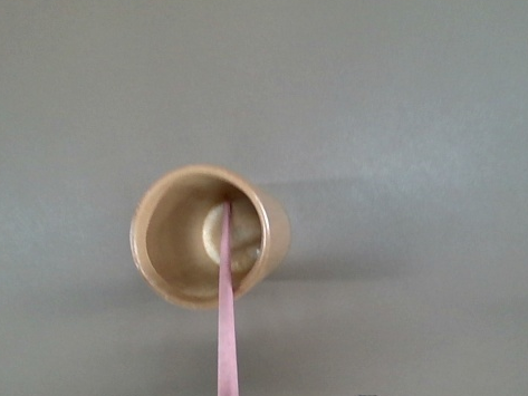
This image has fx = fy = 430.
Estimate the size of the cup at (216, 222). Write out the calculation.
Actual size ≈ 8.4 cm
Endpoints: (152, 287), (253, 186)
Size in the image = √((253 - 152)² + (287 - 186)²) = 143 px
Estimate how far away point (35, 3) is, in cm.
37.6
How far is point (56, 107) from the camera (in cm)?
38.2
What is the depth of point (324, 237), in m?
0.362
